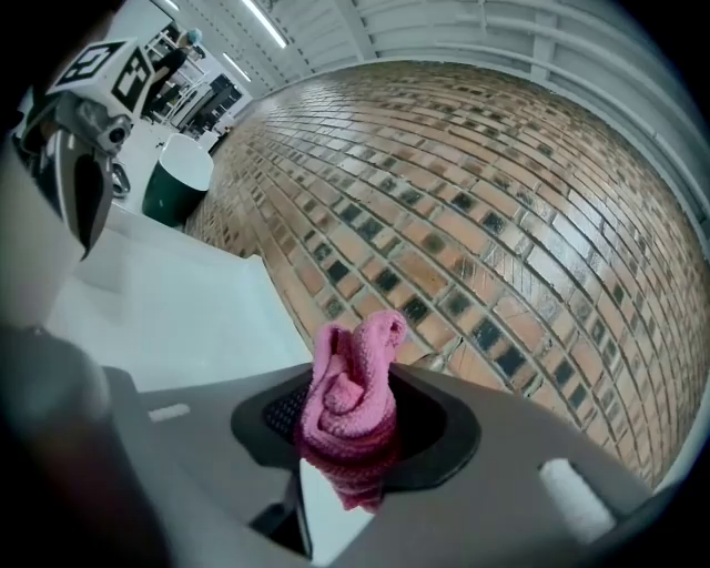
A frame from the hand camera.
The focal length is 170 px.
> How much distance separates the camera from the point at <334, 216>?
Somewhere near 16.8 inches.
> As seen in the photo, which lies farther from the camera: the point at <368, 166> or the point at <224, 321>?
That's the point at <368, 166>.
> Looking at this photo, what's the depth of the point at <435, 322>?
The depth is 10.9 inches.
> I need to know if the point at <399, 155> is closer than 38 inches to the camera. Reply YES or NO.
YES
> what is distance of the point at <323, 189> to the camera
The depth is 18.7 inches.
> What distance separates the point at <435, 322> from the point at <224, 321>?
Best guess: 17.2 inches.
